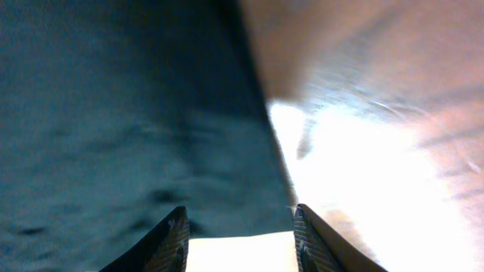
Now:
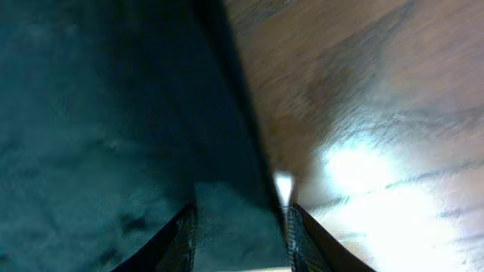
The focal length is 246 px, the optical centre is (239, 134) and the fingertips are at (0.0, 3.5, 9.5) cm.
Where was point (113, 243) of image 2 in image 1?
[143, 215]
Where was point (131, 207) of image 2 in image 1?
[160, 184]
